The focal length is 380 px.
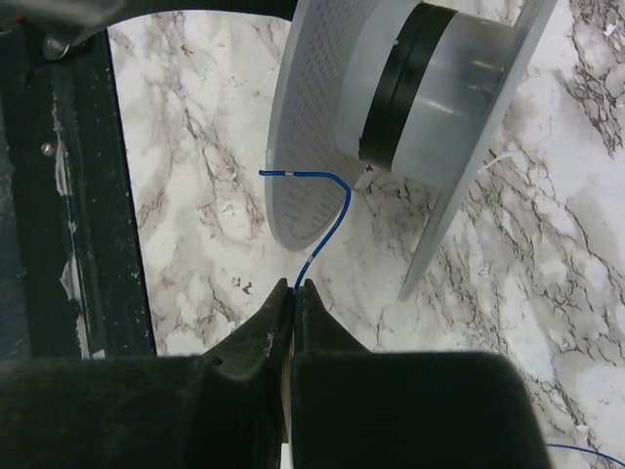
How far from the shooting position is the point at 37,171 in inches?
14.44

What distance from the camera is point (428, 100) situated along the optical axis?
0.514 feet

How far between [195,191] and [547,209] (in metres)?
0.277

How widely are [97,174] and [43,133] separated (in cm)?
7.4

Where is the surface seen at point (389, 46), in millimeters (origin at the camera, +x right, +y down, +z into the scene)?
(31, -82, 163)

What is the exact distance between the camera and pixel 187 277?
328mm

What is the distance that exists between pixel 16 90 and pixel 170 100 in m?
0.174

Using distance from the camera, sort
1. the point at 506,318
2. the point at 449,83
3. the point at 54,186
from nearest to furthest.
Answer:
the point at 449,83, the point at 506,318, the point at 54,186

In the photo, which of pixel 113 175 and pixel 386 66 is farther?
pixel 113 175

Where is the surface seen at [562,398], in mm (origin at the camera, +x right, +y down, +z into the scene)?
(170, 111, 261)

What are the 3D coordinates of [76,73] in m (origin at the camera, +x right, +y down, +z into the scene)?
(-0.233, -0.159, 0.369)

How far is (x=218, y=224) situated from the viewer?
0.325m

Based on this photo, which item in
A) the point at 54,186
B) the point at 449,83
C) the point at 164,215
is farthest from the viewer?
the point at 54,186

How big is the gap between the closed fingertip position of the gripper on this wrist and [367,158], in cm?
7.3

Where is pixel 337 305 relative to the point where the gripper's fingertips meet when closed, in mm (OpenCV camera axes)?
(23, 34, 150)

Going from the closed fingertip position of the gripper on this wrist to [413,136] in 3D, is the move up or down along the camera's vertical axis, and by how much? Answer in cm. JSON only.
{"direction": "up", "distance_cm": 6.2}

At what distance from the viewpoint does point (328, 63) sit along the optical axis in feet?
0.474

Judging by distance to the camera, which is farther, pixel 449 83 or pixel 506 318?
pixel 506 318

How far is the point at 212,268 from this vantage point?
12.74 inches

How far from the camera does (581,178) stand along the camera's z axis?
268 millimetres

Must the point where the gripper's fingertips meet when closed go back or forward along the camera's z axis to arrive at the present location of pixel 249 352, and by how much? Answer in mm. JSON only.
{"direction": "back", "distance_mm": 71}

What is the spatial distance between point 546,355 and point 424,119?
0.206 meters

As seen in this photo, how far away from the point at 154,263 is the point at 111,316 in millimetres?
64

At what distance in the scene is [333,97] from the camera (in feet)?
0.534

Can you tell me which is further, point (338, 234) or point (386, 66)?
point (338, 234)

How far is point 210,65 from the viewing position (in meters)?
0.338

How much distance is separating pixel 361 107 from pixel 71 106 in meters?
0.333
